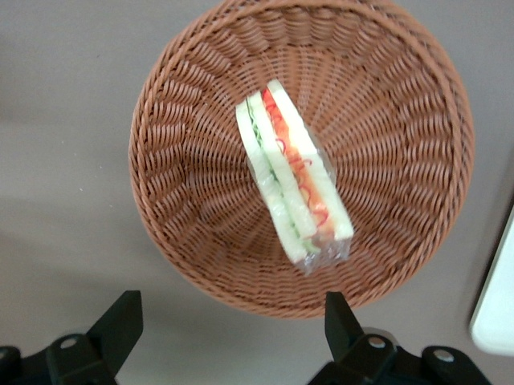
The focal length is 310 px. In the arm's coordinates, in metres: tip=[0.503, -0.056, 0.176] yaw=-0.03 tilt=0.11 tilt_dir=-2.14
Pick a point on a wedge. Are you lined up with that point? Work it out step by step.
Wedge: at (292, 196)
Spot straight below the gripper: (255, 207)
Error right in the picture ≈ 0.032 m
Error up in the picture ≈ 0.037 m
Picture right, in the arm's axes = (cos(yaw), sin(yaw)) = (cos(-0.03), sin(-0.03)) = (1.000, -0.030)
Picture up, in the arm's axes = (-sin(yaw), cos(yaw)) = (0.030, 1.000)
Move = error right · picture right + error up · picture up = 0.032 · (1.000, -0.030) + 0.037 · (0.030, 1.000) = (0.033, 0.036) m
Goal = tip + move = (0.503, -0.056) + (0.033, 0.036) = (0.536, -0.020) m
Length of the move = √(0.033² + 0.036²) = 0.049 m
Lined up (within 0.02 m)? 0.049 ≥ 0.02, so no
